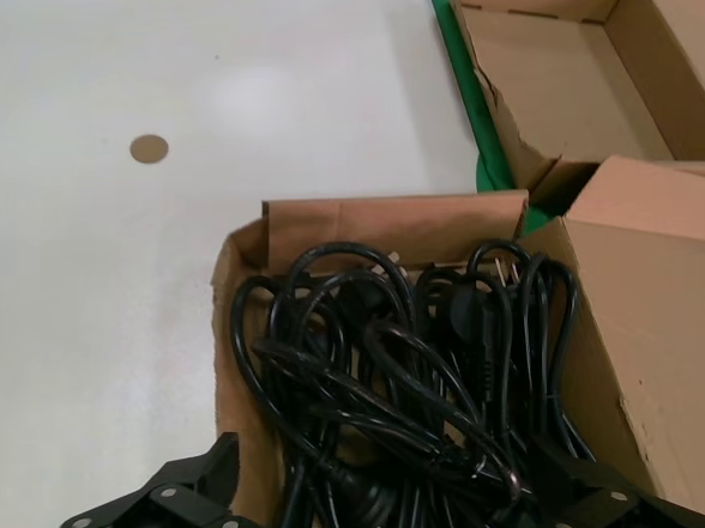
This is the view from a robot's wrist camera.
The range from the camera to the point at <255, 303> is 278 mm.
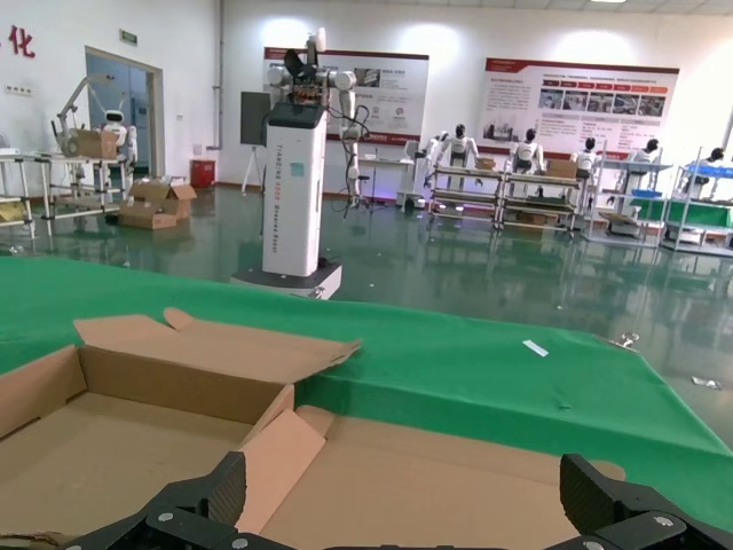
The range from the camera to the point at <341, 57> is 6375 mm.
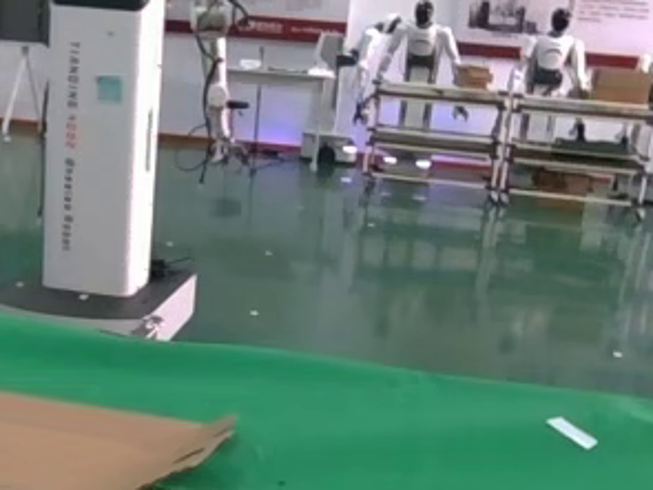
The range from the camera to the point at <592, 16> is 6547 mm.
